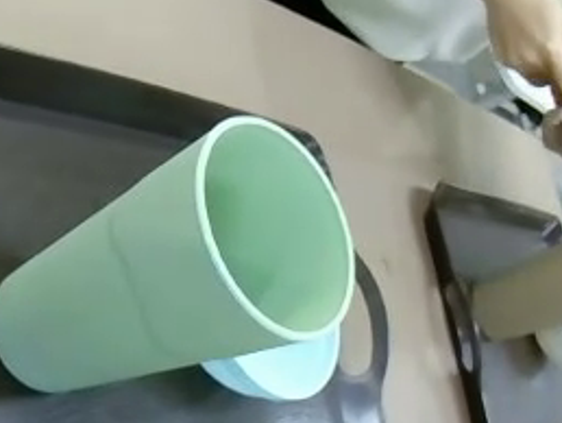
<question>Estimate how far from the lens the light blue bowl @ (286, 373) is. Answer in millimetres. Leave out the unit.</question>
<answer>430</answer>
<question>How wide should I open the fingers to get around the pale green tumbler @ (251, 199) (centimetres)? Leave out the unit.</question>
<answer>7.1</answer>
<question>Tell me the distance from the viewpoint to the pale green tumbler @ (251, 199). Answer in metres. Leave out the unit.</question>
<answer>0.330</answer>
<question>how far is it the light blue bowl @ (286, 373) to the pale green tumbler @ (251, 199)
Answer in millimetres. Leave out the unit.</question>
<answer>135</answer>
